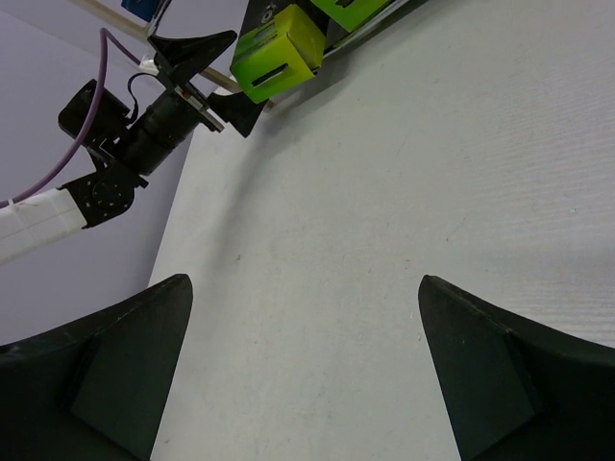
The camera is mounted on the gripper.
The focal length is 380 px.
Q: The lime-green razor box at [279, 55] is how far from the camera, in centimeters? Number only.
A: 40.7
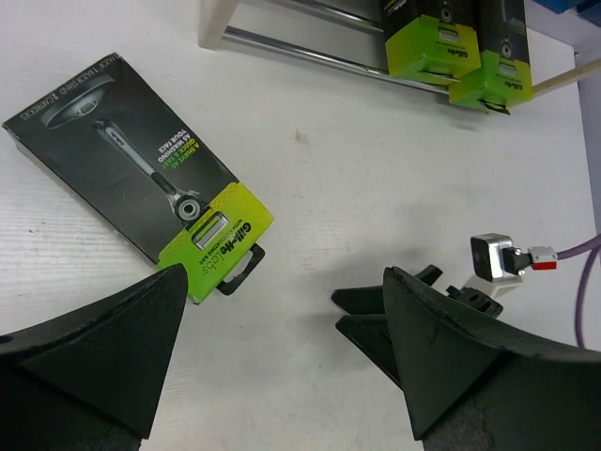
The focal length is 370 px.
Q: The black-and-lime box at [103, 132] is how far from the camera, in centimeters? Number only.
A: 26.8
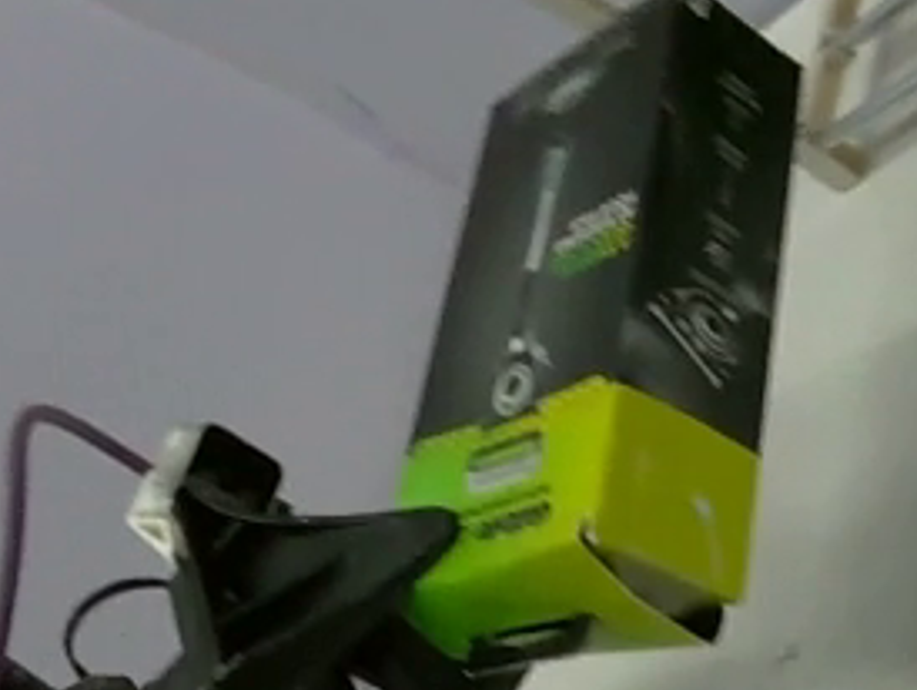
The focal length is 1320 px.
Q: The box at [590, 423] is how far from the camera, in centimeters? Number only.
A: 34.7
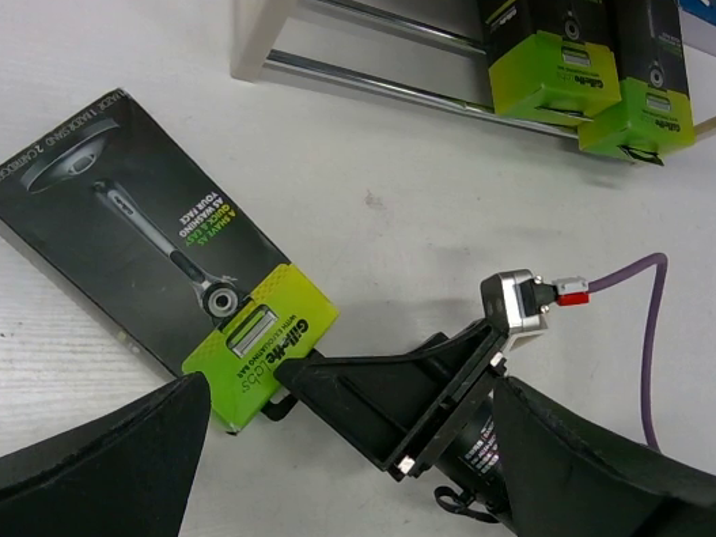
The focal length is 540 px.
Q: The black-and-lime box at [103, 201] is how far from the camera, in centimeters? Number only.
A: 28.1
